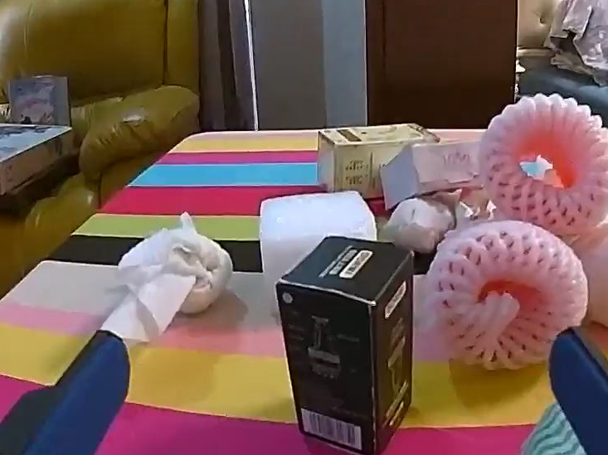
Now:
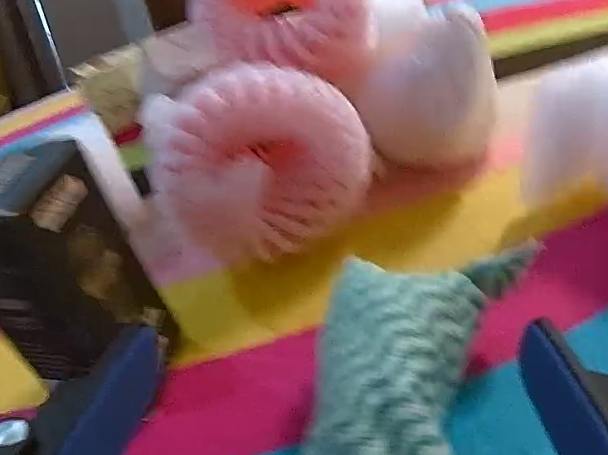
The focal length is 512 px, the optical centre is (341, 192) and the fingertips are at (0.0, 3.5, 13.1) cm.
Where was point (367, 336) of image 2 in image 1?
[571, 446]
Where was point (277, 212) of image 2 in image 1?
[510, 337]
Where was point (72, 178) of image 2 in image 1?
[405, 283]
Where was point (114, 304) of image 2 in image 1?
[394, 376]
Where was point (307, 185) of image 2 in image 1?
[537, 324]
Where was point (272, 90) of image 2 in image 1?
[541, 253]
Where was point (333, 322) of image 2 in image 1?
[547, 431]
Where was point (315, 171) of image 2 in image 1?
[546, 315]
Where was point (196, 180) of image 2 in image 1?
[466, 299]
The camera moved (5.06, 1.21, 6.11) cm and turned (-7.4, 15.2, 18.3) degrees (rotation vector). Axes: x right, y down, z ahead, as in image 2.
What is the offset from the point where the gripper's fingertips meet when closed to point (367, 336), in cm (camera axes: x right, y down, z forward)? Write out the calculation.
Match in image 1: (571, 446)
Lens distortion: too large to triangulate
Estimated depth ~ 11.0 cm
Right of the camera = (x - centre x) * depth / focal length = (367 - 341) * 11.0 / 512 = 0.6 cm
Down from the camera = (y - centre y) * depth / focal length = (336 - 192) * 11.0 / 512 = 3.1 cm
From the fingertips = (right, down, depth) - fingertips = (0.6, 3.1, 11.0) - (0.0, 3.5, 13.1) = (0.6, -0.4, -2.1) cm
Between the fingers? yes
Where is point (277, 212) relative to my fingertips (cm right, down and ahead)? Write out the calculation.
Match in image 1: (510, 337)
Lens distortion: too large to triangulate
Estimated depth ~ 17.5 cm
Right of the camera = (x - centre x) * depth / focal length = (277 - 341) * 17.5 / 512 = -2.2 cm
Down from the camera = (y - centre y) * depth / focal length = (212 - 192) * 17.5 / 512 = 0.7 cm
From the fingertips = (right, down, depth) - fingertips = (-2.2, 0.7, 17.5) - (0.0, 3.5, 13.1) = (-2.2, -2.8, 4.4) cm
Between the fingers? no
